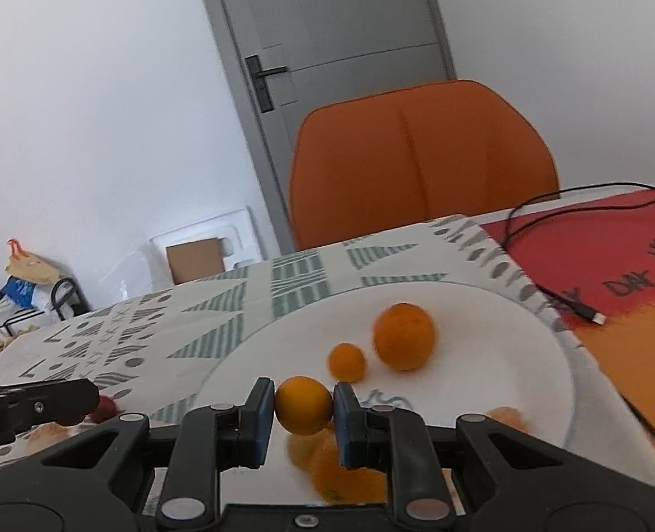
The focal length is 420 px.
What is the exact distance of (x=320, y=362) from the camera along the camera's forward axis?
267 millimetres

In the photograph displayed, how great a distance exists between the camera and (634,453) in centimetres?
14.2

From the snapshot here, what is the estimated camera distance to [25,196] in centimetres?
154.7

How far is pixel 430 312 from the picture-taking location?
26.5cm

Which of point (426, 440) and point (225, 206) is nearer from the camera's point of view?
point (426, 440)

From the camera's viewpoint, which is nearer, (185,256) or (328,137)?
(328,137)

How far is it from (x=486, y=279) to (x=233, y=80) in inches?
56.59

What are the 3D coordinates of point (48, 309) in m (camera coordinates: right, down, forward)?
(-1.216, 0.175, 1.522)

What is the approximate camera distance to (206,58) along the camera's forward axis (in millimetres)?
1428

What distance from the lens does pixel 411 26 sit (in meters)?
1.426

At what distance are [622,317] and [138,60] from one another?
68.18 inches

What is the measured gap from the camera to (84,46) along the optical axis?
4.397ft

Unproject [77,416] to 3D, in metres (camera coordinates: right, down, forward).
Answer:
(-0.107, 0.064, 0.147)

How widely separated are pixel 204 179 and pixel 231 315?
134.8cm

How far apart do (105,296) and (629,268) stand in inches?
77.07

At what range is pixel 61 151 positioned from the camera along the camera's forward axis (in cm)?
149.6

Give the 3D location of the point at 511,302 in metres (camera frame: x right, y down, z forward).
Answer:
(0.109, 0.021, 0.229)

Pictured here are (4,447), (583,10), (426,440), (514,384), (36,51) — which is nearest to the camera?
(426,440)

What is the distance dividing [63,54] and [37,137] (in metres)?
0.387

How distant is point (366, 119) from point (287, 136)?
0.918 metres

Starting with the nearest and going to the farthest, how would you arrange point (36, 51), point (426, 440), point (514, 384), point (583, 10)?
point (426, 440) < point (514, 384) < point (583, 10) < point (36, 51)

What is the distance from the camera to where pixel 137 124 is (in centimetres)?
150.1

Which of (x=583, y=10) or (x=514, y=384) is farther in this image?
(x=583, y=10)
